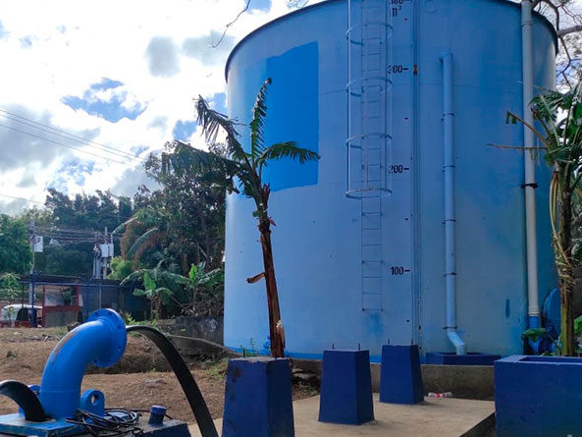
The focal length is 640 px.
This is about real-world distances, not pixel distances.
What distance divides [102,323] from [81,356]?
10.9 inches

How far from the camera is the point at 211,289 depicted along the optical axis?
24.9m

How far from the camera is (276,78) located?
14044 mm

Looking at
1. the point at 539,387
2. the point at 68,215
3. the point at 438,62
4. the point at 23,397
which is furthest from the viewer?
the point at 68,215

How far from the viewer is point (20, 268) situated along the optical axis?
1198 inches

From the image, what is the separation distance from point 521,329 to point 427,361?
2.20m

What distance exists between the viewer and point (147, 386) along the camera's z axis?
10.5 meters

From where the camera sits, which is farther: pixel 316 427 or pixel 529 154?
pixel 529 154

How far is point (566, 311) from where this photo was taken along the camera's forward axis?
9.39 m

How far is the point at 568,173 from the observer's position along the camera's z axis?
945 cm

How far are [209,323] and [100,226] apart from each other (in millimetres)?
31463

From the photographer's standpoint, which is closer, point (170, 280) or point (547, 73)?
point (547, 73)

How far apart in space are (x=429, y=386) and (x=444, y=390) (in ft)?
0.79

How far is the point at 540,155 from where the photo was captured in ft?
43.3

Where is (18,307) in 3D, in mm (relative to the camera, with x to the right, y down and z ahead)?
(-18061, 5912, 41494)

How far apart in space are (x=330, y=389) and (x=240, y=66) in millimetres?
9619

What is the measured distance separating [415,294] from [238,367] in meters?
7.22

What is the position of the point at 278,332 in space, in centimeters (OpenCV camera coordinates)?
(-22, 195, 1091)

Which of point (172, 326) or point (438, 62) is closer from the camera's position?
point (438, 62)

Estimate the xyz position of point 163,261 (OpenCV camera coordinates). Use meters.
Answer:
(-5.92, 2.00, 29.29)

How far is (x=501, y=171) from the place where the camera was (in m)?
13.0

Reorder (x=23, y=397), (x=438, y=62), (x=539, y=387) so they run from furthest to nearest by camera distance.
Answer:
(x=438, y=62), (x=539, y=387), (x=23, y=397)

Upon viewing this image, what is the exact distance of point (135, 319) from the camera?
2796 cm
